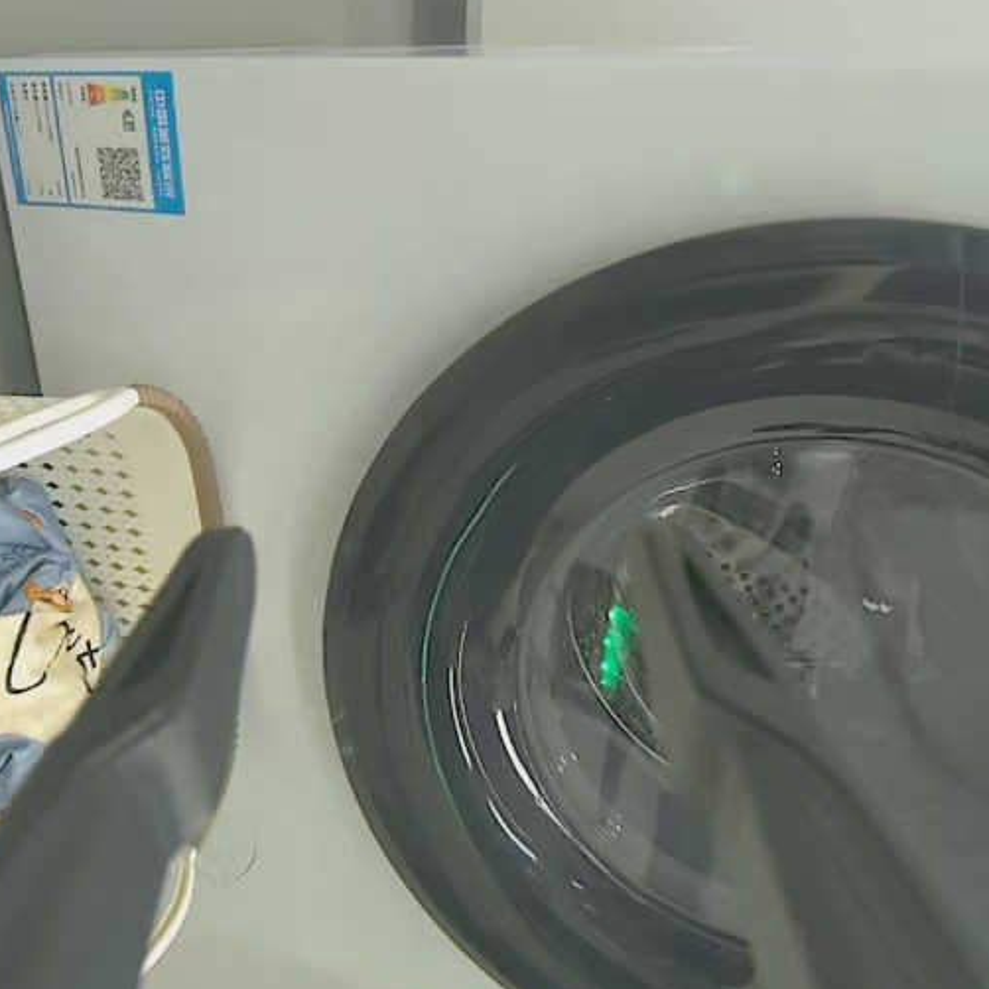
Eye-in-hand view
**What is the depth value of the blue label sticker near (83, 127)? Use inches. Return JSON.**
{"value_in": 18.4}

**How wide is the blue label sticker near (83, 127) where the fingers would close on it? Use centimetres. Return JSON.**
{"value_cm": 6.3}

